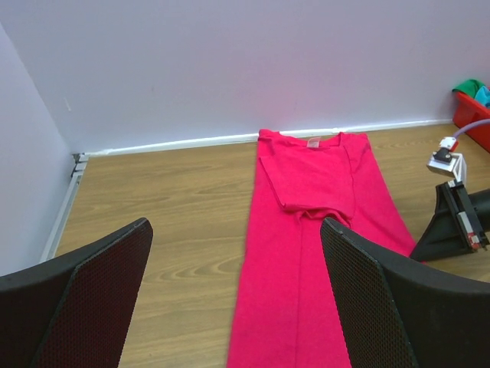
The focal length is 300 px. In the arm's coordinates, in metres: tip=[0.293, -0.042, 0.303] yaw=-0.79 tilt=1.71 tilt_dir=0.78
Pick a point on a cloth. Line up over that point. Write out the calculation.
Cloth: pixel (286, 323)
Where the gripper would land: below the image
Error right in the image ≈ 0.056 m
Error up in the image ≈ 0.072 m
Image right, in the arm's axes = (cos(yaw), sin(yaw)) = (cos(-0.79), sin(-0.79)) = (0.704, -0.710)
Image up, in the arm's axes = (-sin(yaw), cos(yaw)) = (0.710, 0.704)
Move = error right × image right + error up × image up = 0.056 × (0.704, -0.710) + 0.072 × (0.710, 0.704) = (0.091, 0.011) m
Goal = tip + move = (0.293, -0.042) + (0.091, 0.011) = (0.384, -0.031) m
Length of the move = √(0.091² + 0.011²) = 0.092 m
Lined up already (within 0.02 m)? 0.092 ≥ 0.02, so no
